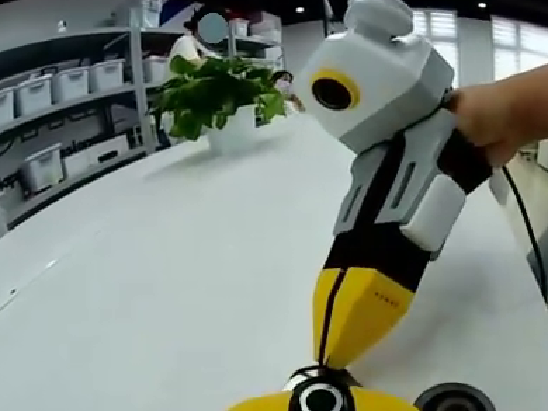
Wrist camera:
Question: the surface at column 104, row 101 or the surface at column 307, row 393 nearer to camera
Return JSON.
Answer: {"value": "surface at column 307, row 393"}

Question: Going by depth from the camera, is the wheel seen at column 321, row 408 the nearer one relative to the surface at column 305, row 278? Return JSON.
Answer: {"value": true}

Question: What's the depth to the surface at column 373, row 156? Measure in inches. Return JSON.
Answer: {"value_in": 6.7}

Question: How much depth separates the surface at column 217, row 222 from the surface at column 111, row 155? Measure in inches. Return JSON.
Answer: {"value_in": 74.0}

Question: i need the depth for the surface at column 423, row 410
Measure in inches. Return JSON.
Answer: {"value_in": 3.6}

